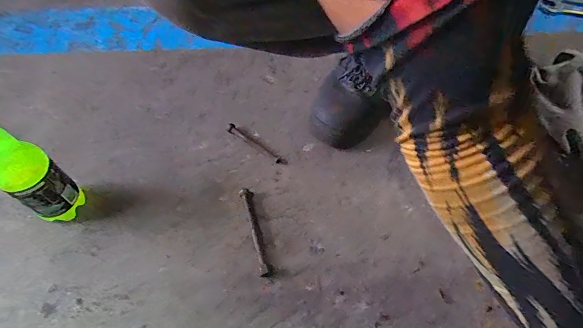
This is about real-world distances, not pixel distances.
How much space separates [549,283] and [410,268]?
0.649 feet

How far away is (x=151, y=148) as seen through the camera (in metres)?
0.517

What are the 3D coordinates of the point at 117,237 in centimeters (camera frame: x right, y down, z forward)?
(-22.4, 9.5, 44.9)

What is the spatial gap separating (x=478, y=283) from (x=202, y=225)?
0.350 m

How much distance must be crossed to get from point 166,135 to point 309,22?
32.3cm

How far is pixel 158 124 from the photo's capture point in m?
0.541

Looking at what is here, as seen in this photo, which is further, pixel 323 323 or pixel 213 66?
pixel 213 66

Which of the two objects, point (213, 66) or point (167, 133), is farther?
point (213, 66)

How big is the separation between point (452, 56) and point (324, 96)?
33.5 centimetres

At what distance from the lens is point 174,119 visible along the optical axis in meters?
0.546

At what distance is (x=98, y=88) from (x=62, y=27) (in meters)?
0.130

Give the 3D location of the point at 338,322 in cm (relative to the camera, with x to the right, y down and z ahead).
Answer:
(5.4, 18.5, 40.4)

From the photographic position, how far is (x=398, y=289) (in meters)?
0.423

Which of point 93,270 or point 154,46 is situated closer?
point 93,270

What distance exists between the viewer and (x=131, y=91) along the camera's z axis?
1.854ft

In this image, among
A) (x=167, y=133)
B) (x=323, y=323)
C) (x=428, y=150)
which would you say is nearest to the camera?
(x=428, y=150)

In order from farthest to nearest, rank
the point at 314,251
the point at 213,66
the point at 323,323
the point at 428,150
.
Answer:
the point at 213,66 → the point at 314,251 → the point at 323,323 → the point at 428,150

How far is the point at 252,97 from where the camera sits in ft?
1.895

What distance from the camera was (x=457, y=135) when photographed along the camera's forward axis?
0.229 m

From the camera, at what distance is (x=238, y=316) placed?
0.406 meters

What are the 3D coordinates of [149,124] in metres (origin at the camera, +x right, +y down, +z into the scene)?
(-0.218, -0.061, 0.537)

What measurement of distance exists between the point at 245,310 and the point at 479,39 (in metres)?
0.361

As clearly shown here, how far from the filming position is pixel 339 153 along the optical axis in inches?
20.49
